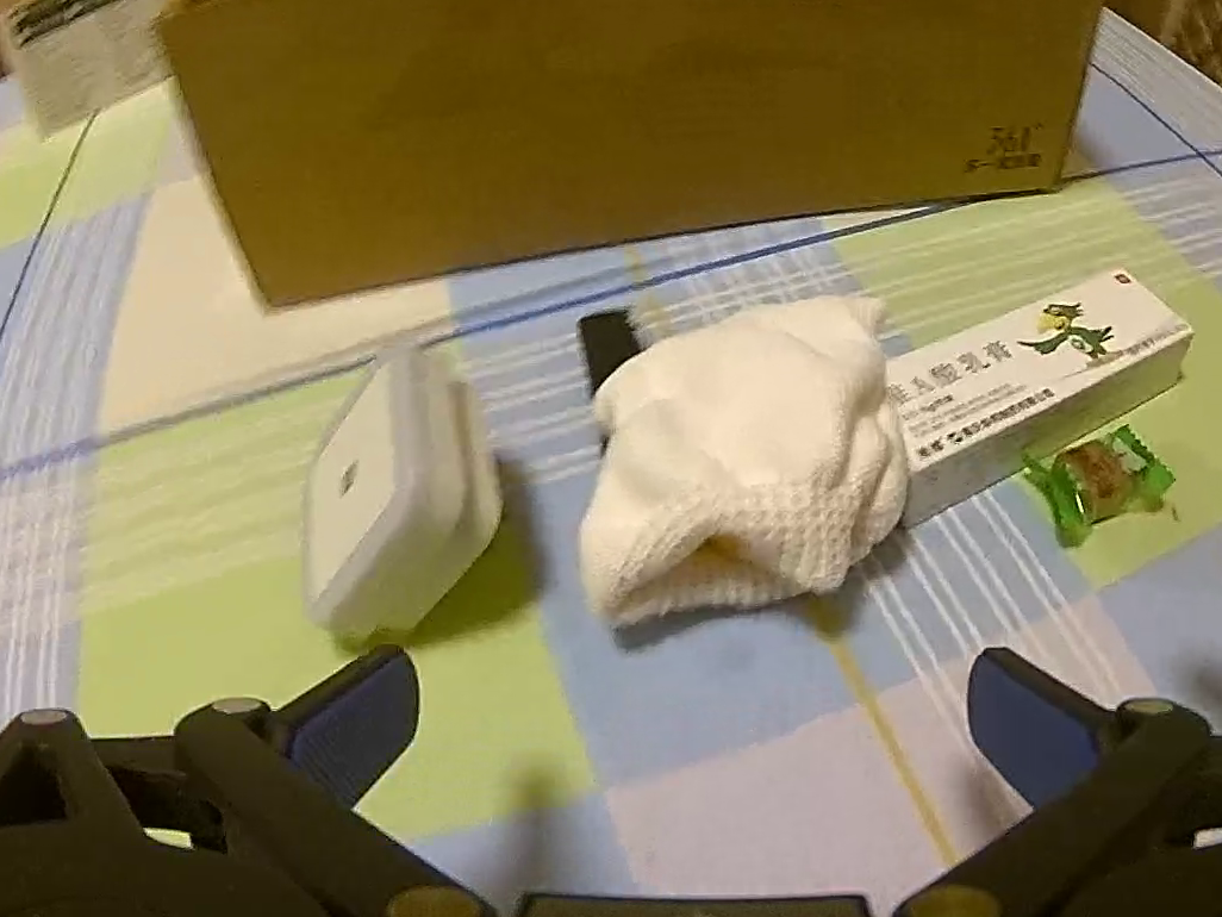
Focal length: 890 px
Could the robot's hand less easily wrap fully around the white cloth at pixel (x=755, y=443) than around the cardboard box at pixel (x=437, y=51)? No.
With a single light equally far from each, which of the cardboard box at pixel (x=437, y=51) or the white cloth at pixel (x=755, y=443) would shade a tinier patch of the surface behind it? The white cloth.
